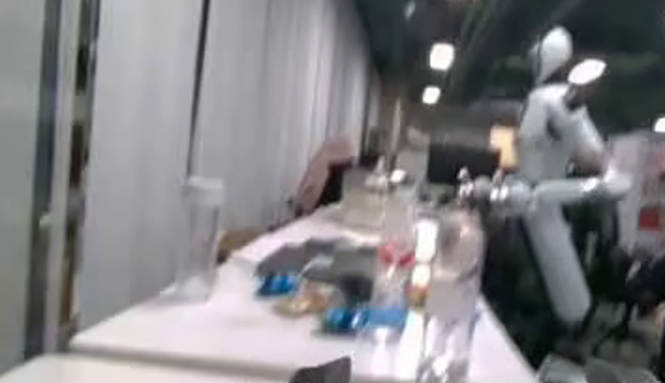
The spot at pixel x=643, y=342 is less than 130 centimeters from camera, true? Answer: no
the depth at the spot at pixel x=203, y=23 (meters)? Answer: 2.943
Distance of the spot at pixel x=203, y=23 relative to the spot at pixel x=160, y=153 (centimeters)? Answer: 62.8
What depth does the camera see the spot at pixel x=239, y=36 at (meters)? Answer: 3.571
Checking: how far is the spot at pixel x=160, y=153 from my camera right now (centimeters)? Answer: 279.3
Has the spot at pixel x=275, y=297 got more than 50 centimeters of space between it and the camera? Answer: yes
